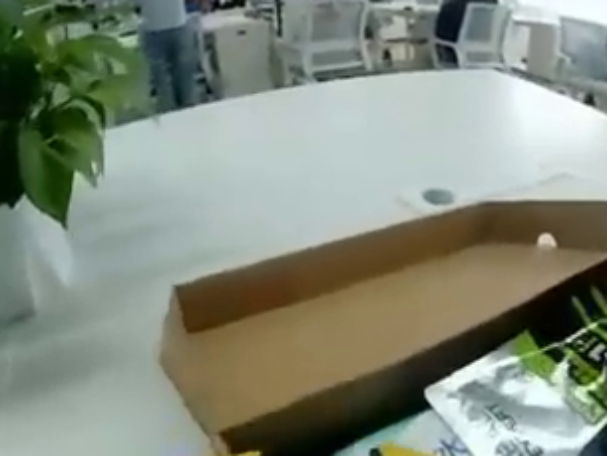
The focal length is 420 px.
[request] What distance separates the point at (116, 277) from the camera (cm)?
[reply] 40.7 centimetres
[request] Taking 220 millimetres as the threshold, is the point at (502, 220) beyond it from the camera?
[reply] yes
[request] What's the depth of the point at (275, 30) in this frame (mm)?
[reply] 2927 millimetres
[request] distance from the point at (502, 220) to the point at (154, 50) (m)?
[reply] 2.556 metres
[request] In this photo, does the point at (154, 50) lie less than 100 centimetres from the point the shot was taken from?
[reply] no
